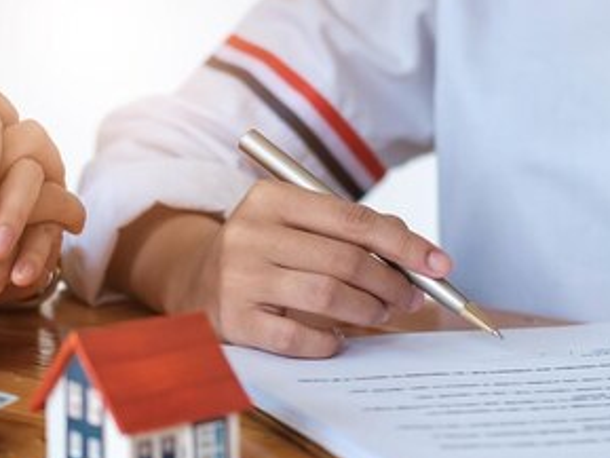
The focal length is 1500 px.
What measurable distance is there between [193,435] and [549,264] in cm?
74

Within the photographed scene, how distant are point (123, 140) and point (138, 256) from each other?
0.54ft

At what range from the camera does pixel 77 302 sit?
113 centimetres

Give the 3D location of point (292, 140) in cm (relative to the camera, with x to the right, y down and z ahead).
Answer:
(-1, -8, 130)

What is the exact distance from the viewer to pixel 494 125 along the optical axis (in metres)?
1.30

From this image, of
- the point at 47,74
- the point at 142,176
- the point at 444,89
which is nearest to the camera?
the point at 142,176

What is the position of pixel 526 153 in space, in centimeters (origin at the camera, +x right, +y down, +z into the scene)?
(19, -6, 128)

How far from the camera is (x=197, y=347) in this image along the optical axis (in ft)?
1.95

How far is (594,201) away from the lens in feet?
4.06

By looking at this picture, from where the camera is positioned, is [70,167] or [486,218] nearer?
[486,218]

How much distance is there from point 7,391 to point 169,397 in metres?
0.25

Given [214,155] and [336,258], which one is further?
[214,155]

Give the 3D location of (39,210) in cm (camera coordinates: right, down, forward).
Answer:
(-16, -1, 91)

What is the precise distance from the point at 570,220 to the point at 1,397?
669mm

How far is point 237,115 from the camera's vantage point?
126cm

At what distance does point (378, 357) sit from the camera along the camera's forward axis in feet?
2.66

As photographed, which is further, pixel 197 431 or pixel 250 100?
pixel 250 100

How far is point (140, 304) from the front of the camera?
111cm

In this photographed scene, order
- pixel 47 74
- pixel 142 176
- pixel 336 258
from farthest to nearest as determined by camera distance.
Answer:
pixel 47 74 > pixel 142 176 > pixel 336 258

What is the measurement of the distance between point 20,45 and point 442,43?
7.43 feet

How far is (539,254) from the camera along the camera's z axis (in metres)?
1.28

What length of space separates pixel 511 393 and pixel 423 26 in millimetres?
692

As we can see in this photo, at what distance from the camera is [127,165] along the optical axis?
3.77ft
